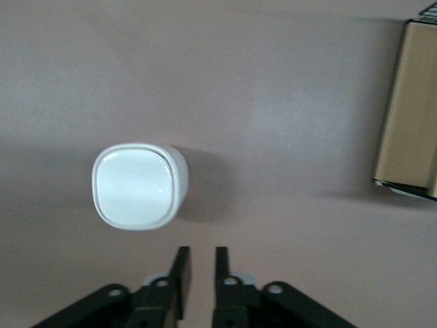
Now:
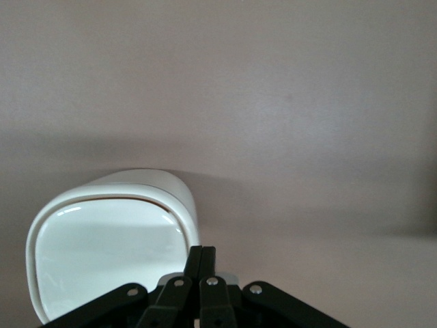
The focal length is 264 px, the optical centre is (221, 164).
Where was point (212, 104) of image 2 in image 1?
[200, 103]
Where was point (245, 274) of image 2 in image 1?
[222, 219]
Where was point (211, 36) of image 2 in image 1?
[199, 61]
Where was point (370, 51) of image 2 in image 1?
[306, 67]
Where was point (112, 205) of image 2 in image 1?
[134, 152]
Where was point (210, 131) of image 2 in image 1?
[199, 121]
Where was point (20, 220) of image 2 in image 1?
[83, 175]
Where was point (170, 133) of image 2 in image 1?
[173, 122]
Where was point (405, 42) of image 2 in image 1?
[331, 60]
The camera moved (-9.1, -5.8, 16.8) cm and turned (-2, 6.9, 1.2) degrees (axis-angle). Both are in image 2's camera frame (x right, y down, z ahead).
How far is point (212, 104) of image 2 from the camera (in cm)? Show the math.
Match in image 1: (200, 103)
Lens distortion: small
Corrected for the turn = (200, 103) rotated by (2, -6.9, -1.2) degrees = (166, 93)
Disparity in x = 166 - 212 = -46 px
Pixels from centre = 166 - 221 = -55 px
Depth = (focal length · move right - pixels from centre · move ahead) / disparity = (264 · (-9.1) - (-55) · 16.8) / (-46) = (-2402.4 - (-924)) / (-46) = -1478.4 / (-46) = 32.1 cm
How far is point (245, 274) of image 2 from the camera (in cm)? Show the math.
Match in image 1: (222, 219)
Lens distortion: small
Corrected for the turn = (222, 219) rotated by (2, -6.9, -1.2) degrees = (191, 210)
Disparity in y = 210 - 274 = -64 px
Pixels from centre = 210 - 164 = 46 px
Depth = (focal length · move down - pixels from centre · move ahead) / disparity = (264 · (-5.8) - 46 · 16.8) / (-64) = (-1531.2 - 772.8) / (-64) = -2304 / (-64) = 36.0 cm
